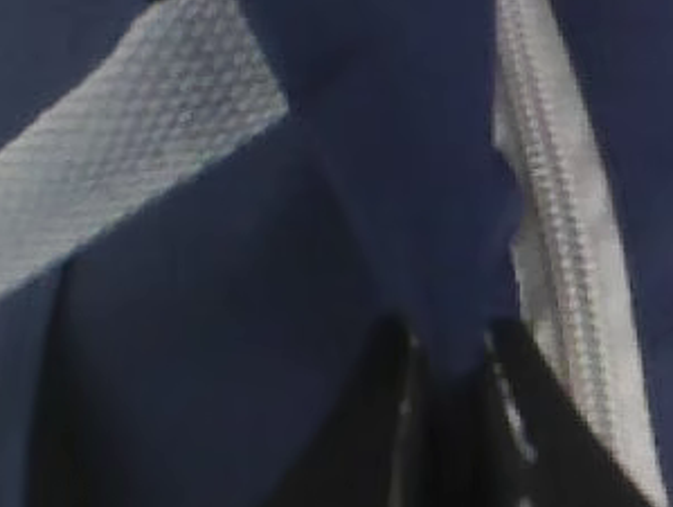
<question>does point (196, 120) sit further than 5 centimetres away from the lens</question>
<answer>Yes.</answer>
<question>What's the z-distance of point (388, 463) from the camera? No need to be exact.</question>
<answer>9 centimetres.</answer>
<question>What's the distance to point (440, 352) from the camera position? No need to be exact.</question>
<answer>11 centimetres.</answer>
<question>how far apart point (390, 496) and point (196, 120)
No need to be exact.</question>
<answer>5 centimetres.</answer>
